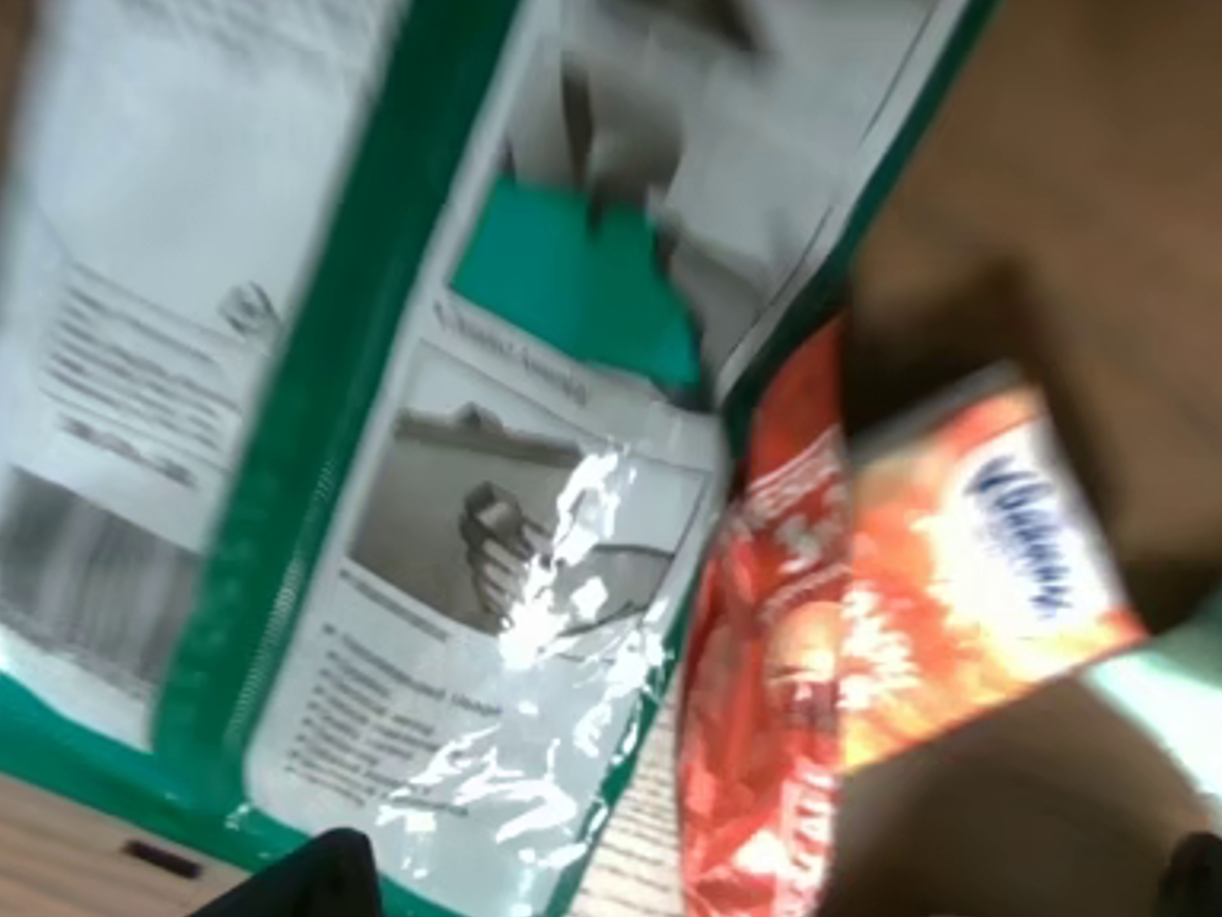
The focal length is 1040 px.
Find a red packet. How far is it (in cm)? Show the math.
Location: (762, 746)
Opposite edges: (688, 692), (834, 700)
Size in the image = sqrt((834 - 688)**2 + (700 - 692)**2) = 146 px
True size ~ 2.5 cm
Depth = focal length * true size / size in the image = 1040 * 2.5 / 146 = 17.8 cm
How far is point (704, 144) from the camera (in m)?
0.147
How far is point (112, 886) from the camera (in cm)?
22.4
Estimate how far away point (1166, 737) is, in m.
0.204
